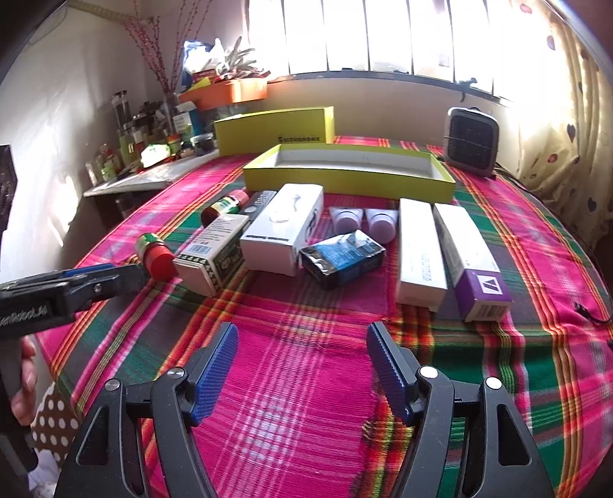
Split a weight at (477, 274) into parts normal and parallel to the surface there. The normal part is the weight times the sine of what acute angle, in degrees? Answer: 89 degrees.
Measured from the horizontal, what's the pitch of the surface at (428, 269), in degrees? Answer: 1 degree.
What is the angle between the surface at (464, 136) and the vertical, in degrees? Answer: 8 degrees.
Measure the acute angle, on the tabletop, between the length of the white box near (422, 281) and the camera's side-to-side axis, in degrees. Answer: 72 degrees.
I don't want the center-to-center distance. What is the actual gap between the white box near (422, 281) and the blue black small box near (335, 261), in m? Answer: 0.011 m.
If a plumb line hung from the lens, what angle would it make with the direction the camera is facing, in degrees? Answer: 53 degrees.
